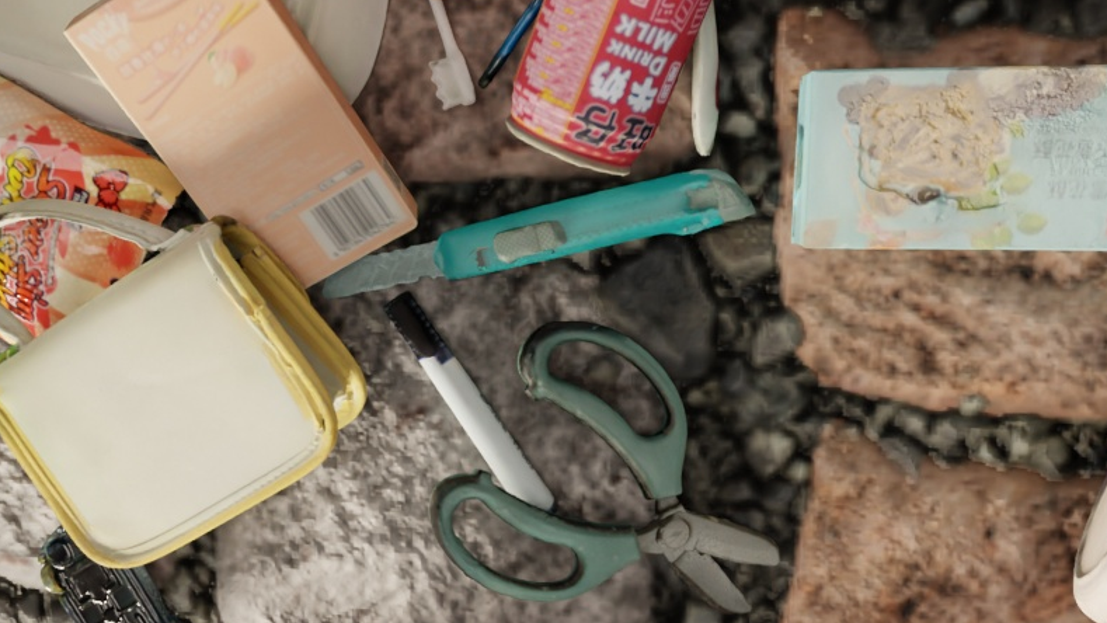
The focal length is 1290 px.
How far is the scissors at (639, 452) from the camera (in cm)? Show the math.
Edge pixels: (440, 544), (773, 544)
Real span across the line of sight ≈ 15.7 cm
Apparent span = 773 − 440 = 333 px
Distance from the camera = focal length × real span / apparent span = 1290 × 15.7 / 333 = 60.8 cm
